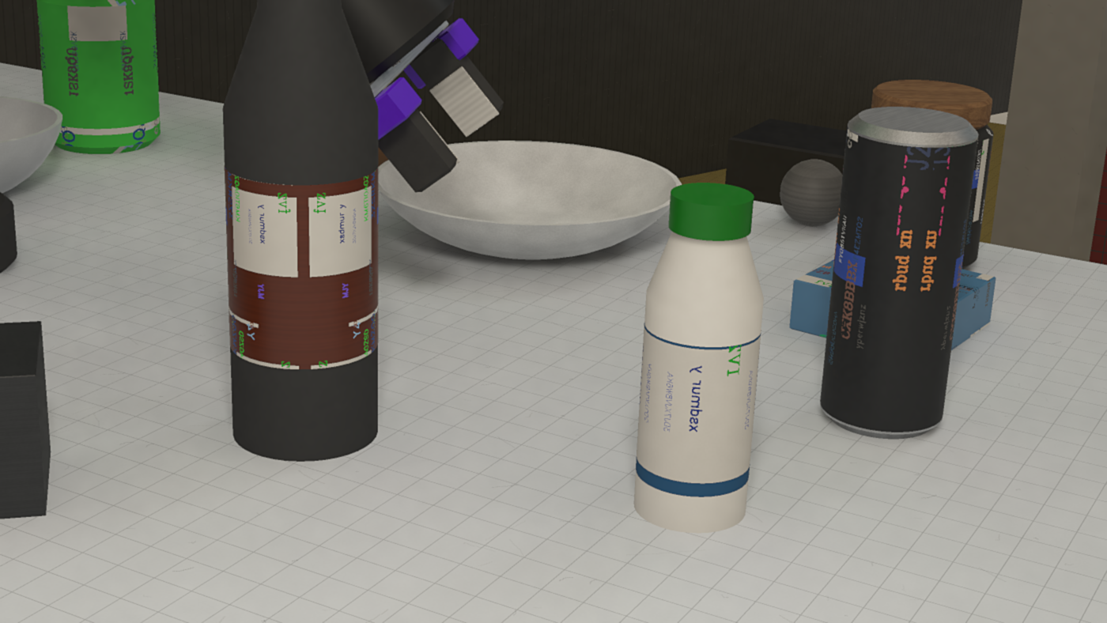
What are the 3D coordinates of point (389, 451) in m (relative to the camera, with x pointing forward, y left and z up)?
(0.687, 0.067, -0.057)

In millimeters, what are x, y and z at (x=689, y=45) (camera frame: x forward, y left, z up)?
(4448, -361, 704)

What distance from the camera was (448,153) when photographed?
2.507 feet

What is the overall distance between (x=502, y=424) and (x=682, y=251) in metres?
0.150

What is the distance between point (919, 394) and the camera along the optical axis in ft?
2.322

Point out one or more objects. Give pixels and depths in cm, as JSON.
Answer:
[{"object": "can", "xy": [897, 269], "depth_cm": 68.7}, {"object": "ball", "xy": [812, 192], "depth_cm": 98.3}]

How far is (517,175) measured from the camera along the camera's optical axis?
1024 mm

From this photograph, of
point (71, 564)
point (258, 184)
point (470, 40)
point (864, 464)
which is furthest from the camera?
point (470, 40)

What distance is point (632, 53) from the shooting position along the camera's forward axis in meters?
4.323

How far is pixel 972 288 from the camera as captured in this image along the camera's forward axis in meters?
0.826

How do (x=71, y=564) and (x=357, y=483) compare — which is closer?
(x=71, y=564)

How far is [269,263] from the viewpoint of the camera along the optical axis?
25.48 inches

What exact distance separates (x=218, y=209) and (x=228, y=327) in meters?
0.198

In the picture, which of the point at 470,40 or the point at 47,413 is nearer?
the point at 47,413

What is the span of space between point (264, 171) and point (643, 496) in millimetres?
189

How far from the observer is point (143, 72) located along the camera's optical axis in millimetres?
1094

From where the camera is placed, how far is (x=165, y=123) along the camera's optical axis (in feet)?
3.879

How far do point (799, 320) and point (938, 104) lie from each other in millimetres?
151
